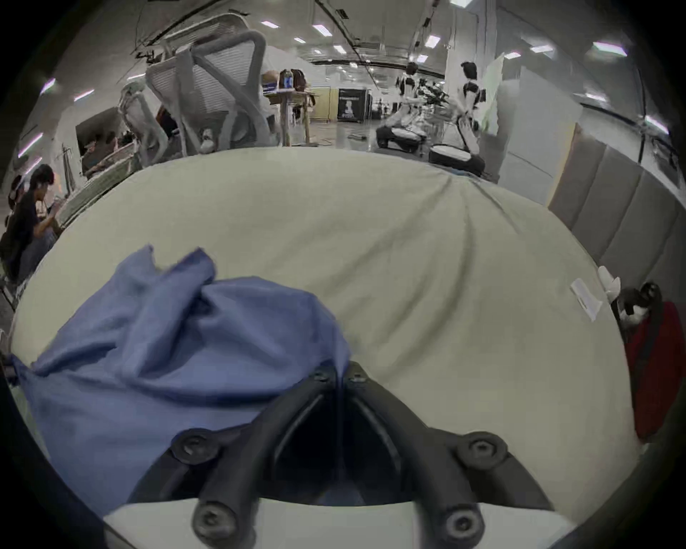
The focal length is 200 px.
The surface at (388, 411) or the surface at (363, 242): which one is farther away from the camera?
surface at (363, 242)
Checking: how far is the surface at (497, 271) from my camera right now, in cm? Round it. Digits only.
20
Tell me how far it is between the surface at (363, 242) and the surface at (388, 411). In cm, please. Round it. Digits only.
17
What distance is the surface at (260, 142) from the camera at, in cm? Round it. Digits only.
73
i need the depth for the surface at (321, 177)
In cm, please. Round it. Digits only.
35
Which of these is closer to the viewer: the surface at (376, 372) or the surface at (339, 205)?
surface at (376, 372)
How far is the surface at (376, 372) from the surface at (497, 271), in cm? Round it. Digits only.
19
